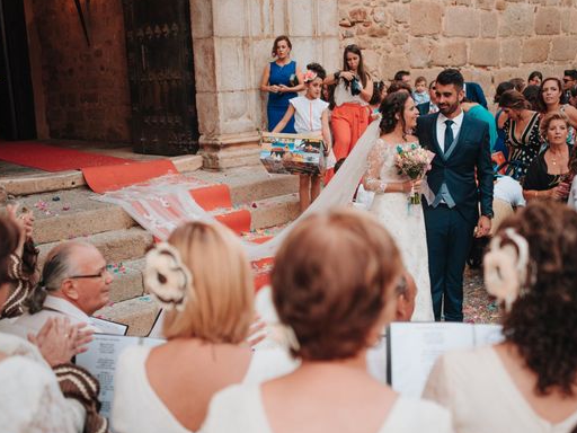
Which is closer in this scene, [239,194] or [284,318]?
[284,318]

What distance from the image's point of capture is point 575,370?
150 cm

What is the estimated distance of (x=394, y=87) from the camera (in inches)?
254

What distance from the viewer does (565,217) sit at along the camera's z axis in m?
1.58

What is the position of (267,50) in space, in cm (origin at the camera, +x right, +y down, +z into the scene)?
(-24, -195, 745)

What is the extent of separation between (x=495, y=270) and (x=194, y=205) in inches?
181

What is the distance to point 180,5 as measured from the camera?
23.5 ft

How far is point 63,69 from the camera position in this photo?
11088mm

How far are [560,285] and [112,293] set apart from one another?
13.0ft

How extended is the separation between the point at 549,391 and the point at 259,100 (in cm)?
632

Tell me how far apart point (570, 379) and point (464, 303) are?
165 inches

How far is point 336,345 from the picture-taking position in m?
1.36

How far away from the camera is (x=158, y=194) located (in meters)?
6.16

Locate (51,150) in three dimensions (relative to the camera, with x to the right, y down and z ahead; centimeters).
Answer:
(-347, -96, 930)

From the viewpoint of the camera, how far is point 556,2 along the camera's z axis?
37.8ft

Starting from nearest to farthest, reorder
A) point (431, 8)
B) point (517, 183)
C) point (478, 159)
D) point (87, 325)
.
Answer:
point (87, 325) < point (478, 159) < point (517, 183) < point (431, 8)

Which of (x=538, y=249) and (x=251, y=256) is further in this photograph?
(x=251, y=256)

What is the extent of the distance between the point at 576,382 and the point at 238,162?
6052 millimetres

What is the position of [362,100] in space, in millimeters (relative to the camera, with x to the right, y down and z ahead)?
(799, -1250, 6855)

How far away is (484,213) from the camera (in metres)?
4.60

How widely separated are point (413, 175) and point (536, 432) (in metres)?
3.17

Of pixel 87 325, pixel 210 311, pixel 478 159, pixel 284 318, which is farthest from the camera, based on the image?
pixel 478 159

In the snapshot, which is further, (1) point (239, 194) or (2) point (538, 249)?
(1) point (239, 194)
